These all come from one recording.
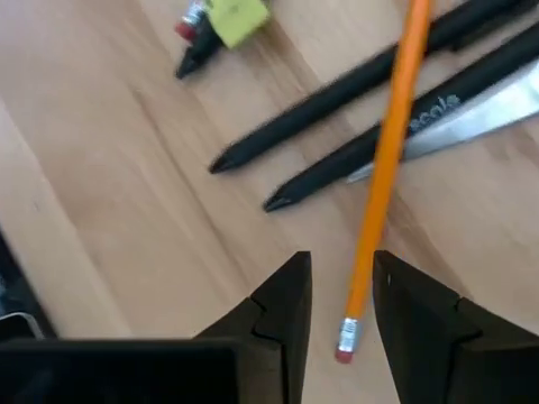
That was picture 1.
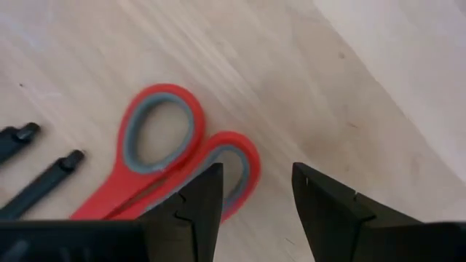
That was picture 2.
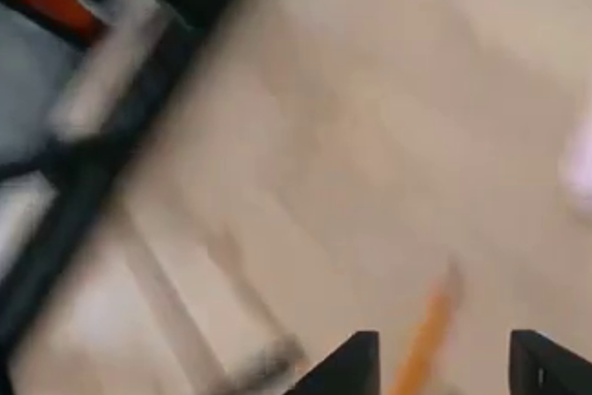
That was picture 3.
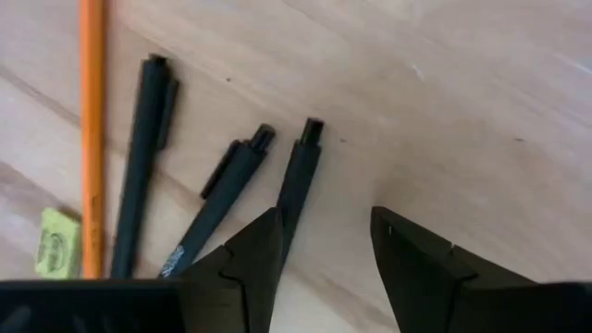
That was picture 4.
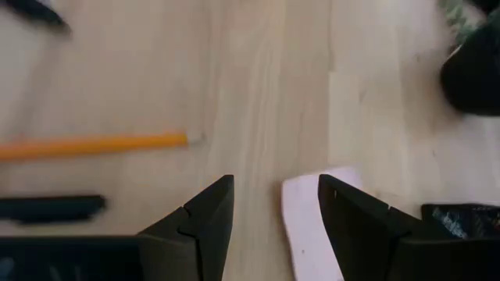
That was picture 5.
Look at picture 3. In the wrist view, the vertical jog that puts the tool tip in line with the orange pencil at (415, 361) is 8 centimetres down.
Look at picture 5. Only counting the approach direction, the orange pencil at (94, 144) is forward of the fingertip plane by 3 centimetres.
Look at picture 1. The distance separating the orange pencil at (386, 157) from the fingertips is 4 centimetres.
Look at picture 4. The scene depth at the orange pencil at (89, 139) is 13 centimetres.
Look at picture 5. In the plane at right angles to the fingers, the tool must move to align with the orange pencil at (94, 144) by 9 centimetres left and 1 centimetre up.
